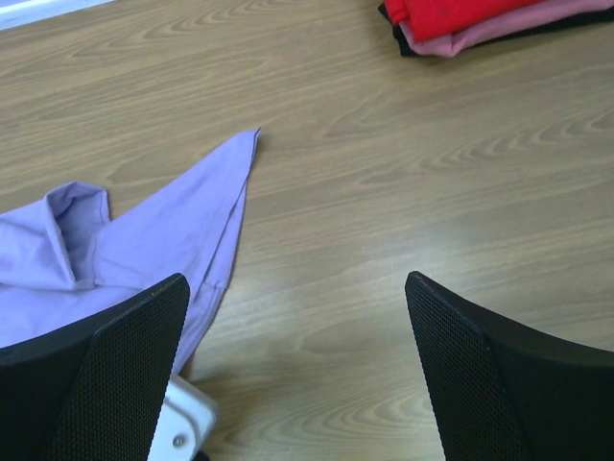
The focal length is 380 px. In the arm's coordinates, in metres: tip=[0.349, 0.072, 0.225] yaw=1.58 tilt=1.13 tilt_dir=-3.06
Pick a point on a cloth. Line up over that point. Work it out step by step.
Cloth: pixel (71, 261)
Where the gripper would land: (335, 310)
Error right in the image: about -0.260 m
Error up in the image: about 0.049 m
Image right, in the arm's axes = (cos(yaw), sin(yaw)) = (cos(1.58), sin(1.58)) = (-0.009, 1.000)
Image up, in the arm's axes = (-sin(yaw), cos(yaw)) = (-1.000, -0.009)
Move = error right * image right + error up * image up = -0.260 * (-0.009, 1.000) + 0.049 * (-1.000, -0.009) = (-0.047, -0.260) m
Target = tip + move = (0.349, 0.072) + (-0.047, -0.260) = (0.302, -0.188) m
Distance to move = sqrt((-0.047)^2 + (-0.260)^2) = 0.264 m
Lined up already (within 0.02 m)? 0.264 >= 0.02, so no
